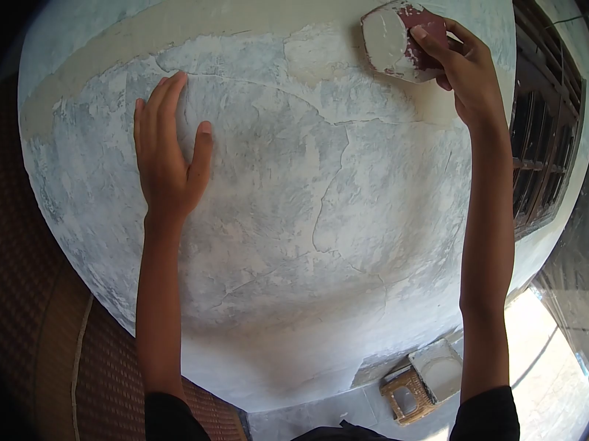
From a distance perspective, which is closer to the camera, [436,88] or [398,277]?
[436,88]

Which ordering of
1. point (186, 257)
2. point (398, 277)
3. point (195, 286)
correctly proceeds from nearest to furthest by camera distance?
point (186, 257) → point (195, 286) → point (398, 277)

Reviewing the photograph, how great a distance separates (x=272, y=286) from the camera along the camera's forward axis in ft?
1.25

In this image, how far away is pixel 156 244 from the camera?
0.23 metres

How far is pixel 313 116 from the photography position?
23.7 cm

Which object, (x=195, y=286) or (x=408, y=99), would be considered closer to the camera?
(x=408, y=99)

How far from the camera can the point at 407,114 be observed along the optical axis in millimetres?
250

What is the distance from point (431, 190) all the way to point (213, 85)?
1.173 feet

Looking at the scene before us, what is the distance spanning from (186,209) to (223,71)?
0.15 metres

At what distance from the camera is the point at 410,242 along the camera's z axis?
1.284 ft

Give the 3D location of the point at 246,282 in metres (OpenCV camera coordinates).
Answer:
(-0.081, 0.102, 0.360)

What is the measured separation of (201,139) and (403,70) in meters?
0.22

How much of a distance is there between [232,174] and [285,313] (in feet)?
1.01

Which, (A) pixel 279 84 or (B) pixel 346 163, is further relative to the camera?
(B) pixel 346 163

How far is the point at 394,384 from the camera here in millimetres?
980

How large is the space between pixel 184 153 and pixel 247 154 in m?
0.08

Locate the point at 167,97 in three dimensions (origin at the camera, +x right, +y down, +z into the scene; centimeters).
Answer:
(-11.9, -11.2, 16.1)

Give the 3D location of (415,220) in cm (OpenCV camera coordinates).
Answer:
(21.3, -0.1, 36.1)

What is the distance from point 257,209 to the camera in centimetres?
29.2

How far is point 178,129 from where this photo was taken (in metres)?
0.21

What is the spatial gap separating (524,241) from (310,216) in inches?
40.19

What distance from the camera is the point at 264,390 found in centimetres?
79.3

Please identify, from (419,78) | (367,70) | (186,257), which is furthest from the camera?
(186,257)
